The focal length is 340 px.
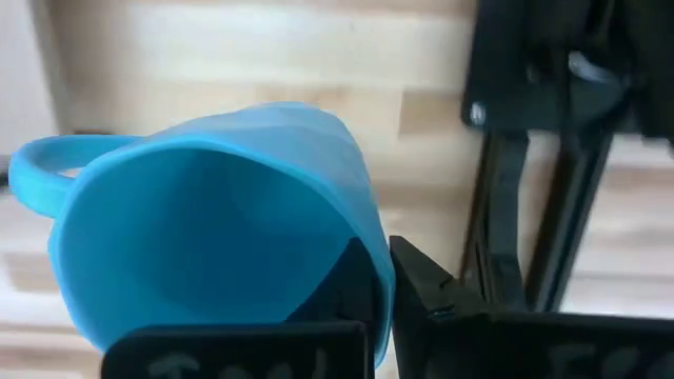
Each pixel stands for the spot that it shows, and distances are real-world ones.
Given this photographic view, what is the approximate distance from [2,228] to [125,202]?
0.876ft

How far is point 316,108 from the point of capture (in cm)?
22.8

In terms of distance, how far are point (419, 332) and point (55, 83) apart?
240 mm

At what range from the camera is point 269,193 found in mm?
151

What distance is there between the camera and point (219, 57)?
219 mm

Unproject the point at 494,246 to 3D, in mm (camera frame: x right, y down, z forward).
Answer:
(101, 36, 221)

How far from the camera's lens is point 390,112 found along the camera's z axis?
22.7 cm

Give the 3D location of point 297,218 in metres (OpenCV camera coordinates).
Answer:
(-0.018, 0.012, 0.153)

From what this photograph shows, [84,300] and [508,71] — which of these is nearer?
[84,300]

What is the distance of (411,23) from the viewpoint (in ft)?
0.68

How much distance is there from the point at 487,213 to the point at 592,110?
8.3 centimetres

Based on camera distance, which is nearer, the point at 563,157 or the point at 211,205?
the point at 211,205

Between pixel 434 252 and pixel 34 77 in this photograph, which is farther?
pixel 434 252

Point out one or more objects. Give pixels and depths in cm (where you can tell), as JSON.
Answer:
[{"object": "bright blue mug", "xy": [211, 211], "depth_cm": 13.7}, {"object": "handle", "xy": [31, 173]}]

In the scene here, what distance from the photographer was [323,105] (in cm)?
22.8

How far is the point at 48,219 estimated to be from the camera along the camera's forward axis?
0.27 m

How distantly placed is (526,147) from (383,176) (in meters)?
0.09

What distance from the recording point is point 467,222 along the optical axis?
0.26 meters
